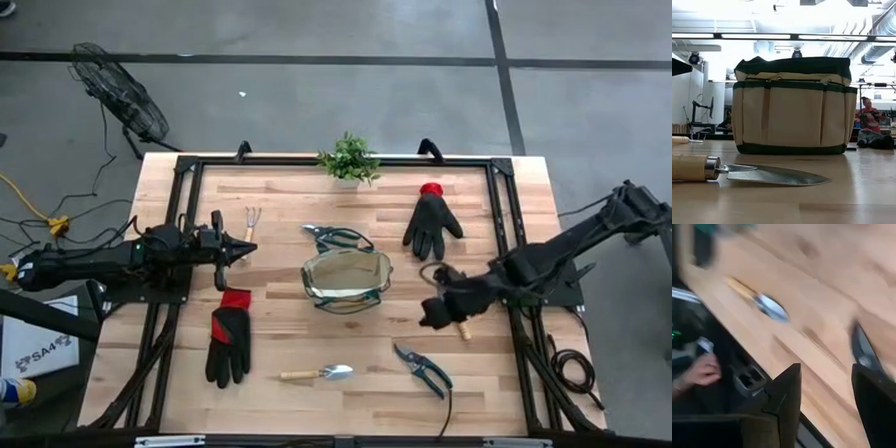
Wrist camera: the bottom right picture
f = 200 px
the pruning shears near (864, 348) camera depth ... 23.5 cm.
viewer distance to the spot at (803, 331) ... 31.3 cm.
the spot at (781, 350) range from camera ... 36.6 cm.
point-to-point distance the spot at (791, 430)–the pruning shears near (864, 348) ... 18.4 cm.
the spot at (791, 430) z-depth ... 7.9 cm.
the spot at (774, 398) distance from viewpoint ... 6.8 cm.
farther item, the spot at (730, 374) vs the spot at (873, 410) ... The spot at (730, 374).
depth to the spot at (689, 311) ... 68.8 cm.
